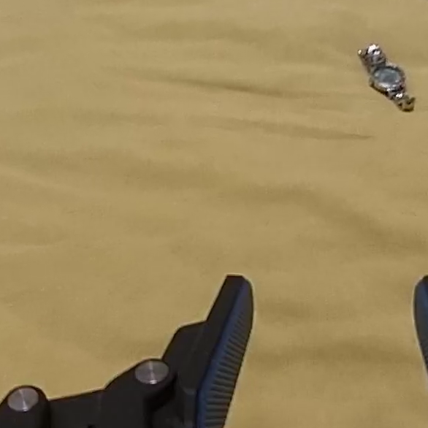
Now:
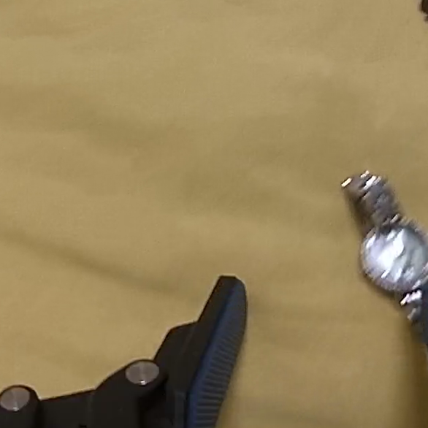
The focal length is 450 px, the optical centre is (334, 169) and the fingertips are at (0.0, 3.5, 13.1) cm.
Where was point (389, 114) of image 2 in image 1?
[377, 24]
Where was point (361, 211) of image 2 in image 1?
[367, 62]
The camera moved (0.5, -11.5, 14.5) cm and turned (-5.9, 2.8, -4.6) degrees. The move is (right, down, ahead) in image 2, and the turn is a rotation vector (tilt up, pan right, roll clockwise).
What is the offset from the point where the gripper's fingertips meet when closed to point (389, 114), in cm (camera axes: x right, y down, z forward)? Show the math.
Match in image 1: (377, 24)
Lens distortion: too large to triangulate
Depth by eye ≈ 15.6 cm
Right of the camera = (x - centre x) × depth / focal length = (389 - 334) × 15.6 / 450 = 1.9 cm
Down from the camera = (y - centre y) × depth / focal length = (114 - 169) × 15.6 / 450 = -1.9 cm
From the fingertips = (right, down, depth) - fingertips = (1.9, -1.9, 15.6) - (0.0, 3.5, 13.1) = (1.9, -5.4, 2.5) cm
Between the fingers? no
